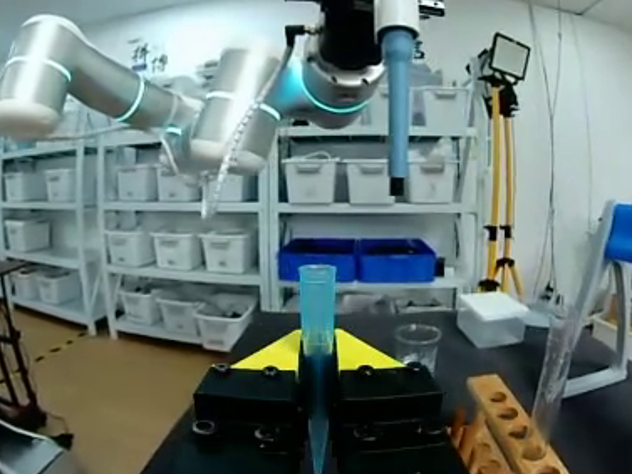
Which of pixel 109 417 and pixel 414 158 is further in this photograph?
pixel 414 158

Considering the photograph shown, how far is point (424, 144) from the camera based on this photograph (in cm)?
194.8

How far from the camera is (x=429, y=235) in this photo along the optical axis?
7.790ft

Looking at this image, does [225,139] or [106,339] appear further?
[106,339]

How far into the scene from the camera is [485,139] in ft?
5.66

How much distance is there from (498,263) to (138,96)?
6.533 ft

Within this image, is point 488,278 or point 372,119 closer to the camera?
point 488,278

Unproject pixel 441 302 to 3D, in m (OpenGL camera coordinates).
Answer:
(0.872, -0.468, -2.338)

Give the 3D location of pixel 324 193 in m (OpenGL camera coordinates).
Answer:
(0.044, 0.228, -1.842)

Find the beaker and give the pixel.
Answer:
(414, 347)

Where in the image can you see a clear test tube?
[557, 382]

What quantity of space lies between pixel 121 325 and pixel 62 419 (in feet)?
3.42

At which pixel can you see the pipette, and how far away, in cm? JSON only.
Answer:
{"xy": [396, 0], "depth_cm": 15.5}

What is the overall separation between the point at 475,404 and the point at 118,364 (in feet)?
6.75

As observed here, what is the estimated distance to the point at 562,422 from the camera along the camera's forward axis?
1.038ft

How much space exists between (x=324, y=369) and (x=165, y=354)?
224.2 cm

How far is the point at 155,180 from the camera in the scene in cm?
208.4

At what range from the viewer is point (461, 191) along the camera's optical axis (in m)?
2.15

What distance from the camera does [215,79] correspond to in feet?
1.31

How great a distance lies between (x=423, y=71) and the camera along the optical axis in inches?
87.78
